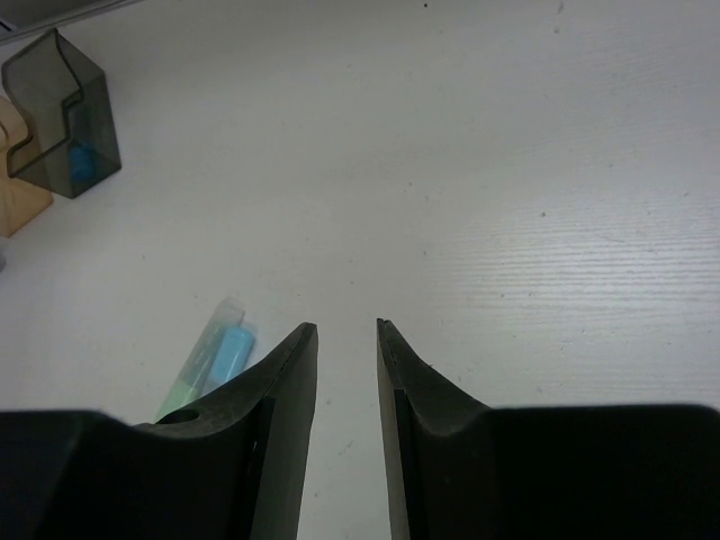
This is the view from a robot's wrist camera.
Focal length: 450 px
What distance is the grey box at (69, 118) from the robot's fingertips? 17.0 inches
